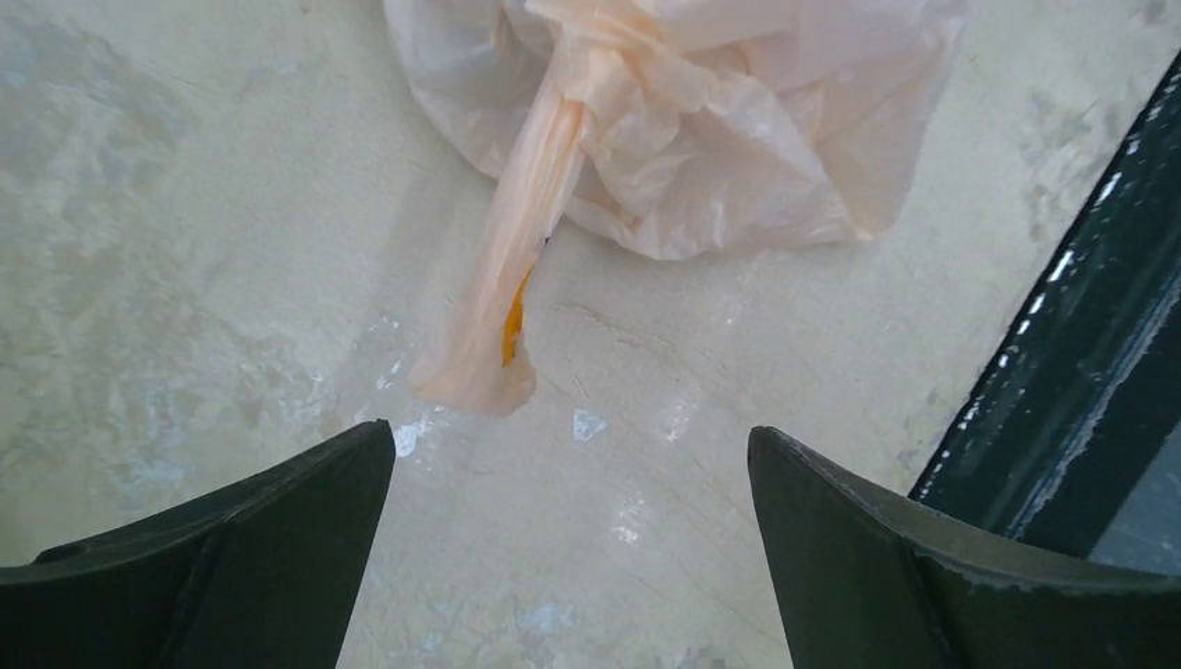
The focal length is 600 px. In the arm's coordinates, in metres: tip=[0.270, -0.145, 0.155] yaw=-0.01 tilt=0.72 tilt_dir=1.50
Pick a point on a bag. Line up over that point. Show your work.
Bag: at (706, 124)
Where the gripper would land: (563, 350)
Gap right in the picture ≈ 0.048 m
Gap up in the picture ≈ 0.089 m
Picture right, in the arm's axes = (cos(yaw), sin(yaw)) = (cos(-0.01), sin(-0.01)) = (1.000, -0.010)
Picture up, in the arm's axes = (-sin(yaw), cos(yaw)) = (0.010, 1.000)
Move = gap right × picture right + gap up × picture up = 0.048 × (1.000, -0.010) + 0.089 × (0.010, 1.000) = (0.049, 0.089) m
Target = tip + move = (0.270, -0.145) + (0.049, 0.089) = (0.319, -0.056) m
Length of the move = √(0.049² + 0.089²) = 0.102 m
Lined up before the move (within 0.02 m)? 0.102 ≥ 0.02, so no
